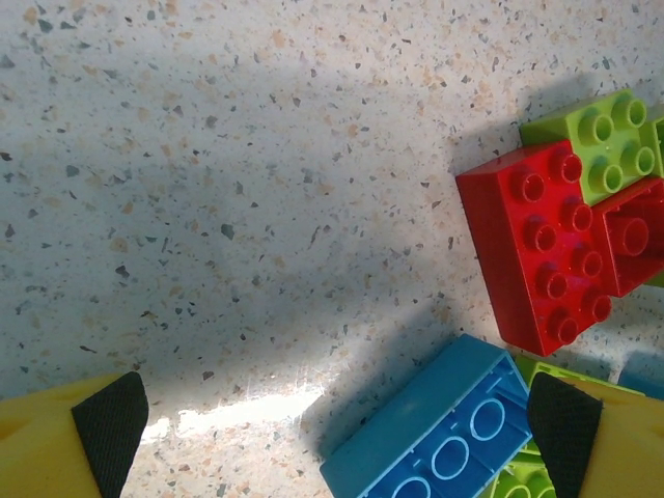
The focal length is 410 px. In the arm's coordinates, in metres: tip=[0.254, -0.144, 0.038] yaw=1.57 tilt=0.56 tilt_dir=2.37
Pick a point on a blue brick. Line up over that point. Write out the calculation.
Blue brick: at (436, 436)
Going straight down, the gripper lands at: (299, 356)
Offset right in the picture: about 0.036 m
Offset up in the picture: about -0.023 m
Picture right, in the arm's axes = (cos(yaw), sin(yaw)) = (cos(1.57), sin(1.57)) = (0.001, 1.000)
Picture up, in the arm's axes = (-sin(yaw), cos(yaw)) = (-1.000, 0.001)
Move = offset right * picture right + offset up * picture up = 0.036 * (0.001, 1.000) + (-0.023) * (-1.000, 0.001) = (0.023, 0.036) m
Goal = tip + move = (0.254, -0.144) + (0.023, 0.036) = (0.277, -0.108) m
Length of the move = sqrt(0.023^2 + 0.036^2) = 0.043 m
Already lined up (within 0.02 m)? 0.043 >= 0.02, so no
